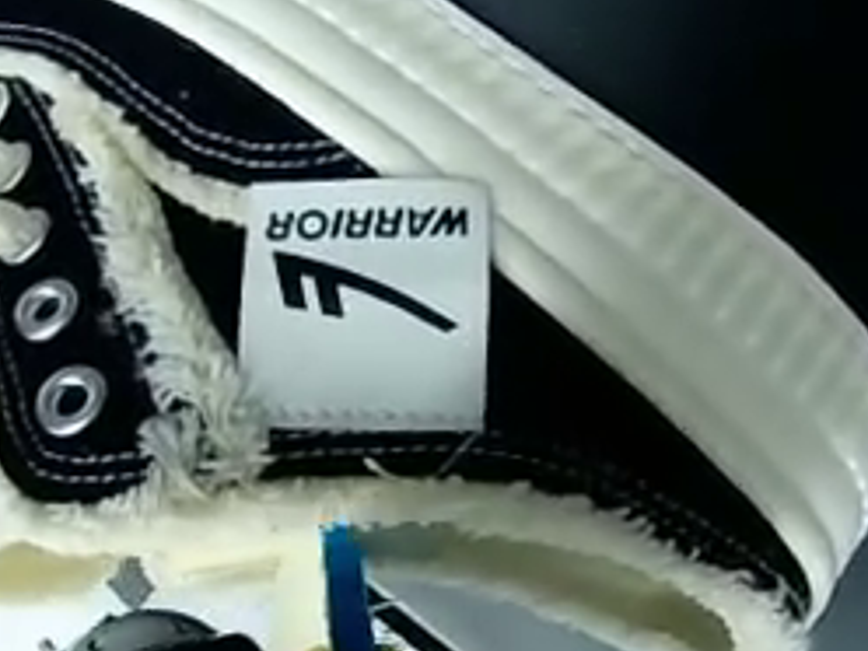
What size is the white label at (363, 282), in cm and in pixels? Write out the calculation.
Actual size ~ 3.3 cm
Edge pixels: (363, 180), (363, 428)
Apparent size = 428 - 180 = 248 px
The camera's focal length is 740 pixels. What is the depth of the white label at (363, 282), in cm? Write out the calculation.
Distance = focal length * actual size / apparent size = 740 * 3.3 / 248 = 9.8 cm
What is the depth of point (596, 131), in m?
0.095
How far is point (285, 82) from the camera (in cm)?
10.3
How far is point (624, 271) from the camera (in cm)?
8.7
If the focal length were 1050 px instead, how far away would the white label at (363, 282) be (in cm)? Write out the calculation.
Distance = focal length * actual size / apparent size = 1050 * 3.3 / 248 = 14.0 cm
